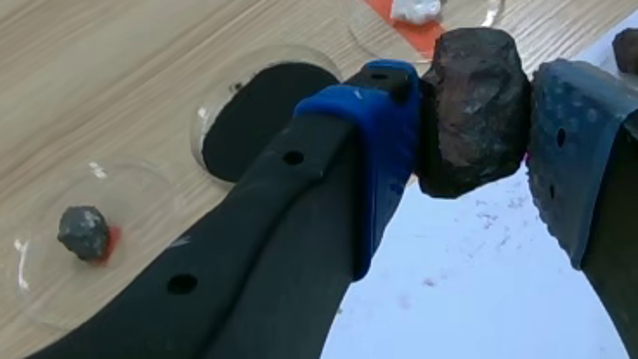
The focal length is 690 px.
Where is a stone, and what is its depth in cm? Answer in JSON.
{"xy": [474, 132], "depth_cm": 12.3}
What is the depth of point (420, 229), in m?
0.31
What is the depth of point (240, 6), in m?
0.43
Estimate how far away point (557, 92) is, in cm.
11.8
